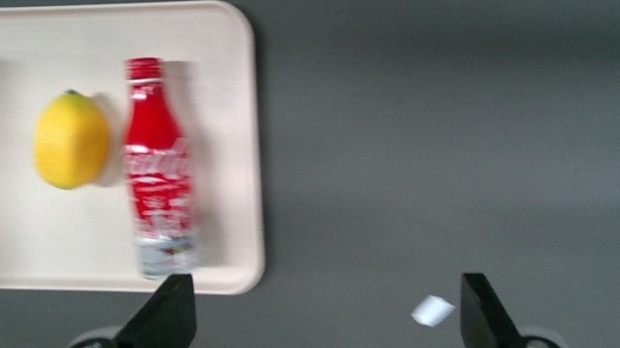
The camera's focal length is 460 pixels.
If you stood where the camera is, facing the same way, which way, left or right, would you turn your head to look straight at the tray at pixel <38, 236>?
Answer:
Left.
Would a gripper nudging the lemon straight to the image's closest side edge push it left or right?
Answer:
Left.
